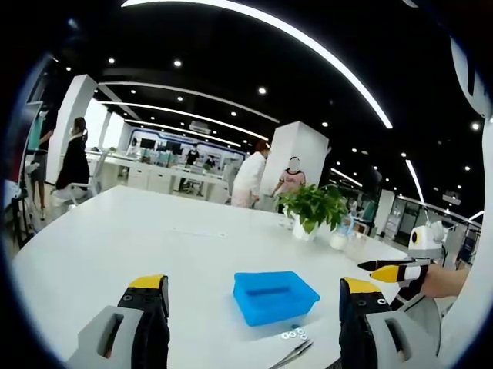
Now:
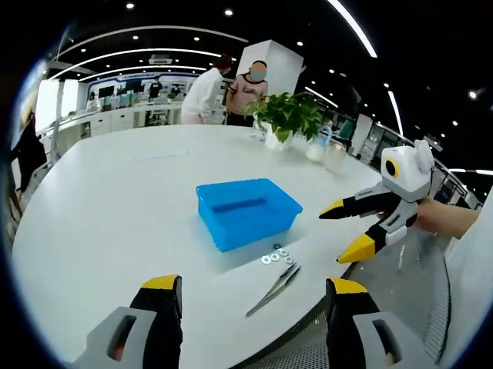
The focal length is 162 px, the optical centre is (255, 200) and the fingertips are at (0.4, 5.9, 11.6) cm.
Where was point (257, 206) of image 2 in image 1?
[283, 293]
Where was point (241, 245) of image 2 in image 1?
[266, 323]
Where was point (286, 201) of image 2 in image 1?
[306, 291]
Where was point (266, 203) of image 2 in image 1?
[290, 291]
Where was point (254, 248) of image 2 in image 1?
[276, 326]
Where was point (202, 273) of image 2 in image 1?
[230, 339]
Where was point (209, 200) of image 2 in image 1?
[245, 285]
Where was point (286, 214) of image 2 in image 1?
[306, 301]
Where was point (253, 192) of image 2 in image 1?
[281, 282]
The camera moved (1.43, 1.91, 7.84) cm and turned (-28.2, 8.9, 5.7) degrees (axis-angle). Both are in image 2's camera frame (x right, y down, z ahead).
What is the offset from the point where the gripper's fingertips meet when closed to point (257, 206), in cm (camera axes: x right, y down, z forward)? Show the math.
Match in image 1: (283, 293)
Lens distortion: too large to triangulate
Depth ≈ 36.3 cm
Right of the camera = (x - centre x) × depth / focal length = (257 - 255) × 36.3 / 162 = 0.4 cm
Down from the camera = (y - centre y) × depth / focal length = (206 - 200) × 36.3 / 162 = 1.3 cm
From the fingertips = (right, down, depth) - fingertips = (0.4, 1.3, 36.3) - (0.4, 5.9, 11.6) = (0.0, -4.6, 24.7) cm
If I closed now, would that point be between the fingertips? no
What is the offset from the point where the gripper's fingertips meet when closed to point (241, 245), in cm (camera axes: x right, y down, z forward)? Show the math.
Match in image 1: (266, 323)
Lens distortion: too large to triangulate
Depth ≈ 25.8 cm
Right of the camera ≈ -2.3 cm
Down from the camera ≈ 7.4 cm
From the fingertips = (right, down, depth) - fingertips = (-2.3, 7.4, 25.8) - (0.4, 5.9, 11.6) = (-2.7, 1.5, 14.2) cm
If I closed now, would that point be between the fingertips? no
